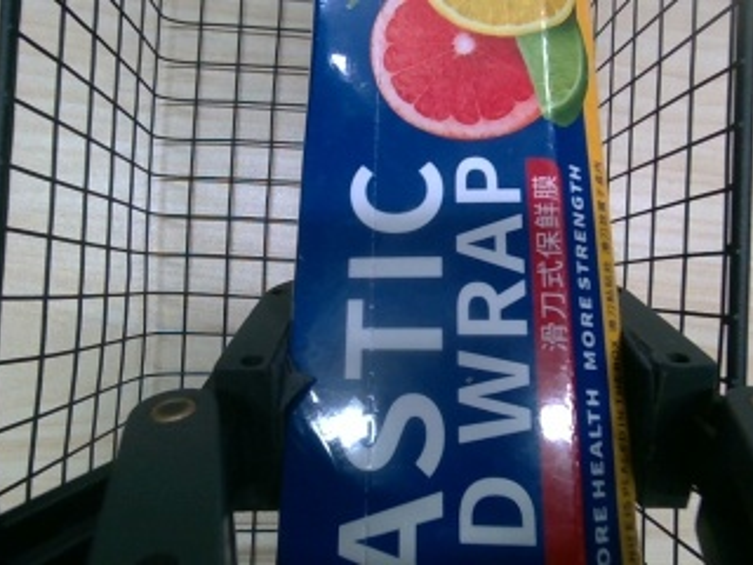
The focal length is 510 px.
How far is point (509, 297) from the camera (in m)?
0.074
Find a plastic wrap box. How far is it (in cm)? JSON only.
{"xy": [441, 307], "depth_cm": 7.4}
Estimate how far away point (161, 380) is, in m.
0.168
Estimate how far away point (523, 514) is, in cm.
6.7
